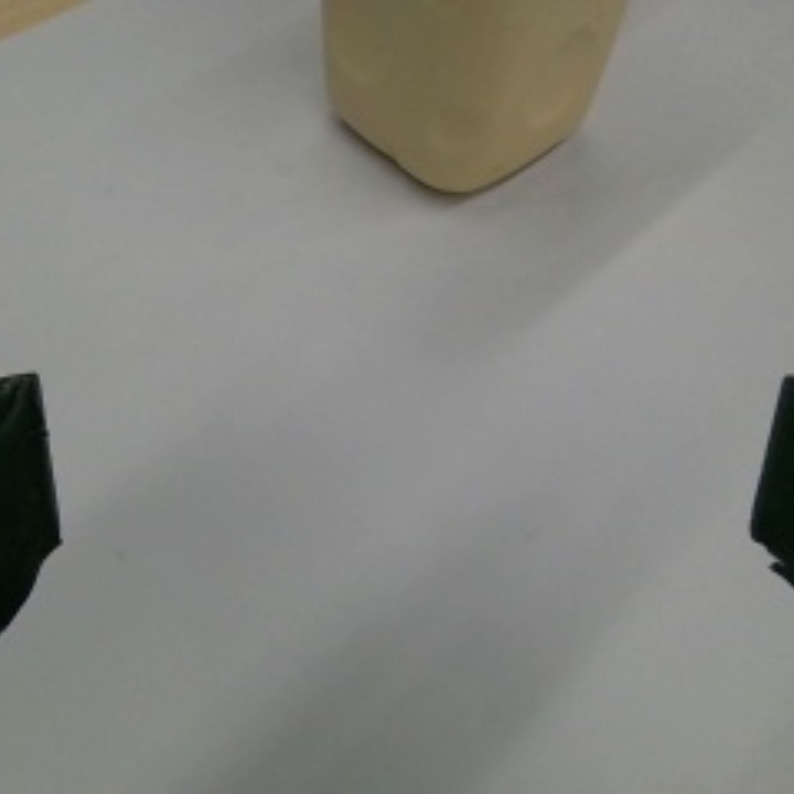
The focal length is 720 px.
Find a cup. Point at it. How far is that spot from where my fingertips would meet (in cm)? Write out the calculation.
Where the fingertips would meet: pixel (418, 410), depth: about 11.2 cm
Cup: pixel (471, 84), depth: about 21.4 cm
Ahead = object depth - fingertip depth = 21.4 - 11.2 = 10.2 cm
Right of the fingertips: about 2.5 cm
Down from the fingertips: about -9.6 cm
Distance = sqrt(ahead^2 + right^2 + down^2) = sqrt(10.2^2 + 2.5^2 + (-9.6)^2) = 14.2 cm
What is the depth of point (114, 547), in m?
0.19
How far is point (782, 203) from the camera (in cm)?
26.3
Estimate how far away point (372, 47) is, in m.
0.23
